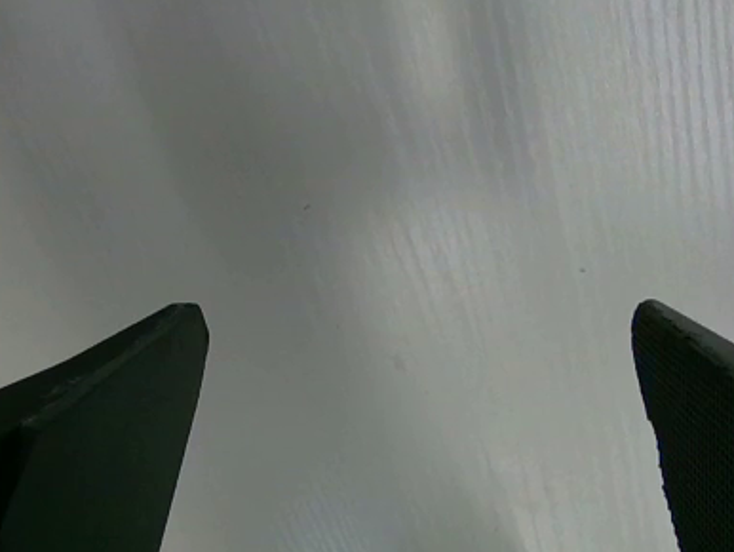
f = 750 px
[INFO] viewer distance to point <57, 0>: 7.3 inches.
[INFO] true distance point <107, 383> to point <57, 0>: 4.8 inches.
[INFO] camera distance point <525, 457> minus point <322, 174>: 1.7 inches.
